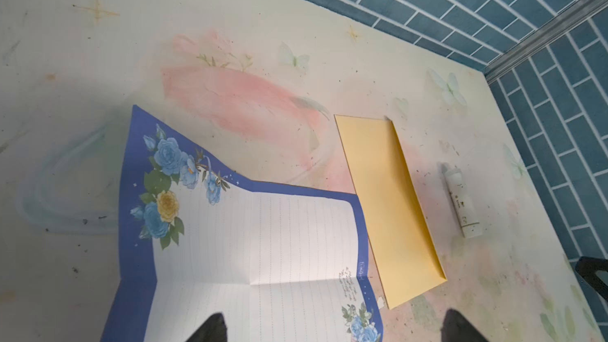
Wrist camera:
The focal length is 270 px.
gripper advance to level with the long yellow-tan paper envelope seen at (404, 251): 19.4 centimeters
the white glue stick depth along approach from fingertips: 30.1 centimeters
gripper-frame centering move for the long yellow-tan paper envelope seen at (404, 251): right 9.1 centimeters / down 15.2 centimeters
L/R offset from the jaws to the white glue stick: right 19.5 centimeters
